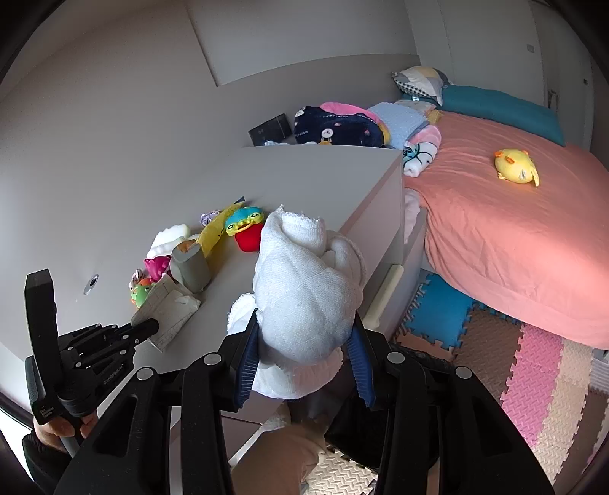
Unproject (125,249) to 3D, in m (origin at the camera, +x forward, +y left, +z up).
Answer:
(0.424, 0.411, 0.015)

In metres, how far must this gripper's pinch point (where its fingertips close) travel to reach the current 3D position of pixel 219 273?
0.180

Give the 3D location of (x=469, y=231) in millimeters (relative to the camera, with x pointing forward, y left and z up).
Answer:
(635, -550, 83)

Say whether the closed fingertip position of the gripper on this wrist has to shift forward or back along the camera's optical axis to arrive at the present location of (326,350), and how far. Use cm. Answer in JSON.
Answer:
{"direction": "back", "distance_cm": 3.5}

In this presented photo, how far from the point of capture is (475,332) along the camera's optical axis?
2.424 feet

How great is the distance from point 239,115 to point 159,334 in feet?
2.132

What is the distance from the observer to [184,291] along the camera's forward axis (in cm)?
24.4

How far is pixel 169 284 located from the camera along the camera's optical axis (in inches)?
9.09

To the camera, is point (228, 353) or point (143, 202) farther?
point (143, 202)

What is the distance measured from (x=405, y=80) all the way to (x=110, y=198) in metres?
1.857

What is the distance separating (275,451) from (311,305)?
0.459 m

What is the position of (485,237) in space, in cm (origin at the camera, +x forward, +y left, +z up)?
(59.9, -59.7, 6.2)

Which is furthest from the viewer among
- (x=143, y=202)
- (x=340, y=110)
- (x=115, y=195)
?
(x=340, y=110)

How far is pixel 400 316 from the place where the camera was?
0.842 metres

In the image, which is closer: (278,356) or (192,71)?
(278,356)

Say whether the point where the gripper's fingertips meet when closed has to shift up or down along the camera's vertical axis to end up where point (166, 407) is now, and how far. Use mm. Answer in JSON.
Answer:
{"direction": "down", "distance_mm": 17}

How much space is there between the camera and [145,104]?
382mm

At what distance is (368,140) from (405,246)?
319 millimetres

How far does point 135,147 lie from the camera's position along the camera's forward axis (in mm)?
412

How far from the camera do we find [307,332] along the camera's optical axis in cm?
9.0

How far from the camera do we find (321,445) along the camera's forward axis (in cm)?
56.0

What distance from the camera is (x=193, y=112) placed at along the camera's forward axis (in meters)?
0.491

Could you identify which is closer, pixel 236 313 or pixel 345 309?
pixel 345 309

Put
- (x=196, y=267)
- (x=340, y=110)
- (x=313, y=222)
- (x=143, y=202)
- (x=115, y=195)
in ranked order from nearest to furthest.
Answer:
1. (x=313, y=222)
2. (x=196, y=267)
3. (x=115, y=195)
4. (x=143, y=202)
5. (x=340, y=110)

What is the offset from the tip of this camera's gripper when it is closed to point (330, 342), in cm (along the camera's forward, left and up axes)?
(-3.6, -1.0, 0.0)

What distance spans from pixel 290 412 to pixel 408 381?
2.730ft
